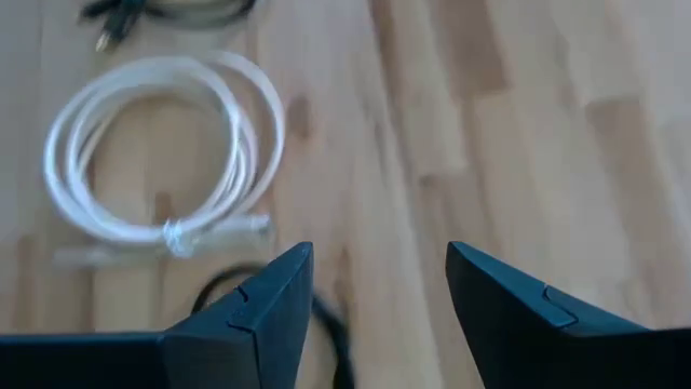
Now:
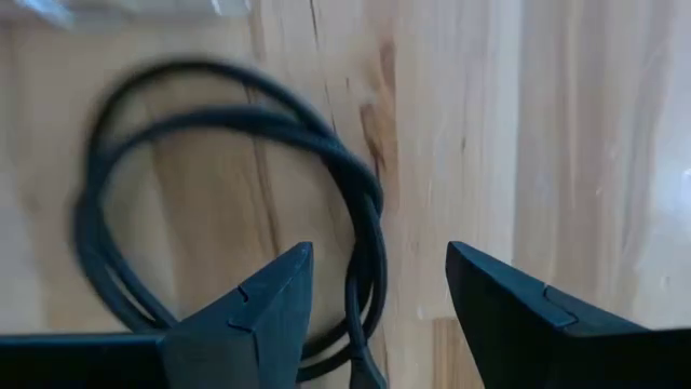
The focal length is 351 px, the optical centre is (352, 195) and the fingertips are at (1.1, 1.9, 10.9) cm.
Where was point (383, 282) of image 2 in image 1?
[351, 378]
